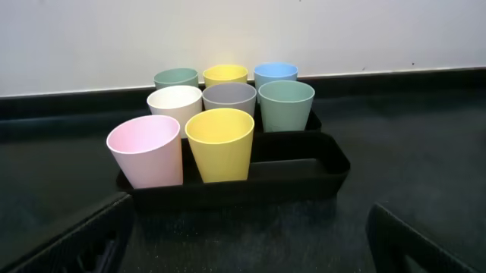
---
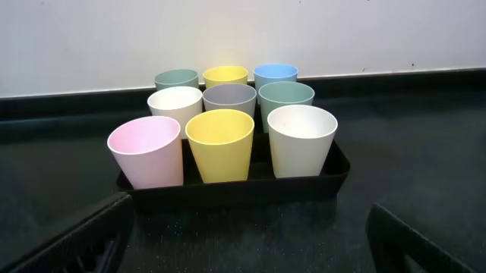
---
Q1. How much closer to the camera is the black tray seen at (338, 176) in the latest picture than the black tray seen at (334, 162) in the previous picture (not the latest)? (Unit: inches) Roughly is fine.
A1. 2 inches

